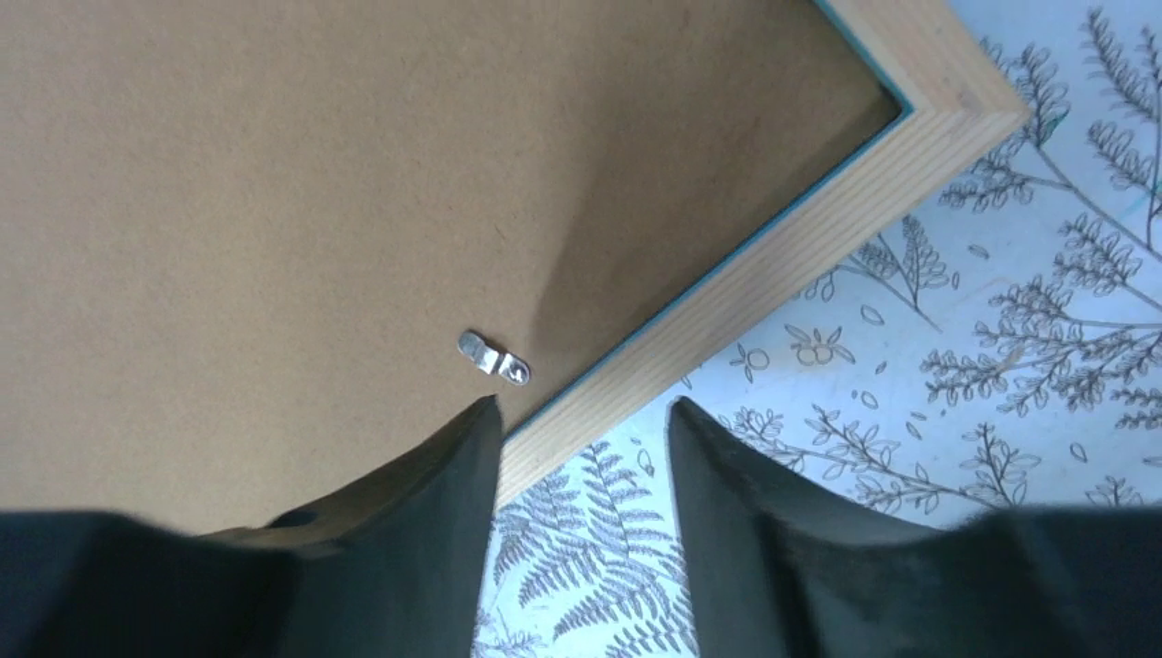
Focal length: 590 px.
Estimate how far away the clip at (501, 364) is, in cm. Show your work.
Physical size ≈ 2.4 cm
Opposite edges: (459, 340), (528, 380)
Size in pixels = sqrt((528 - 459)^2 + (380 - 340)^2) = 80 px
Distance = focal length * physical size / size in pixels = 590 * 2.4 / 80 = 17.7 cm
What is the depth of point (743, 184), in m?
0.144
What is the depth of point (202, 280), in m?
0.198
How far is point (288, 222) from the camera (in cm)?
18.0
